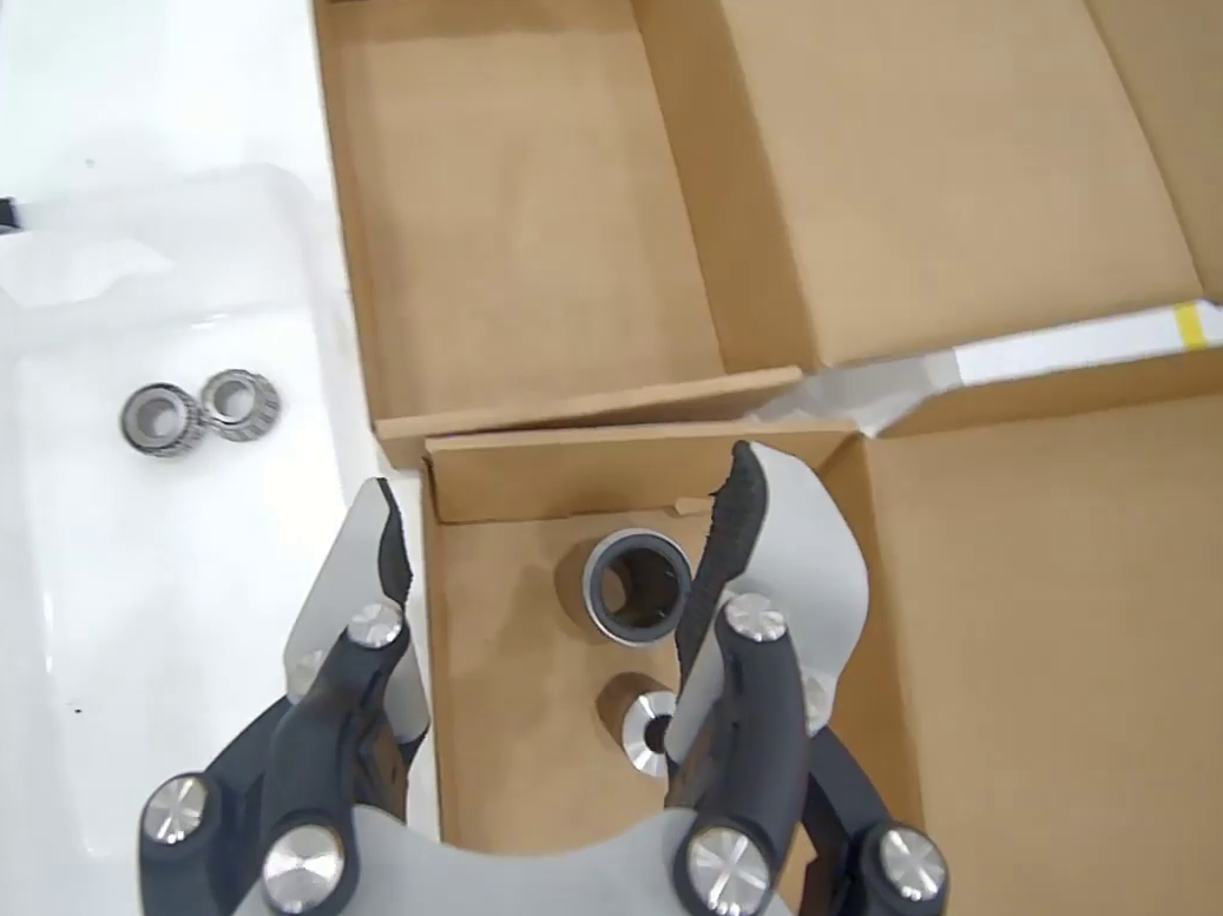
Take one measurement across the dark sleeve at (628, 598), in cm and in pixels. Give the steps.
Actual span: about 4.9 cm
Edges: (614, 641), (651, 530)
Apparent span = sqrt((651 - 614)^2 + (641 - 530)^2) = 117 px
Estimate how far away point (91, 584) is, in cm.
28.4
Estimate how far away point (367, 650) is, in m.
0.085
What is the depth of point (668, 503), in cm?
30.8
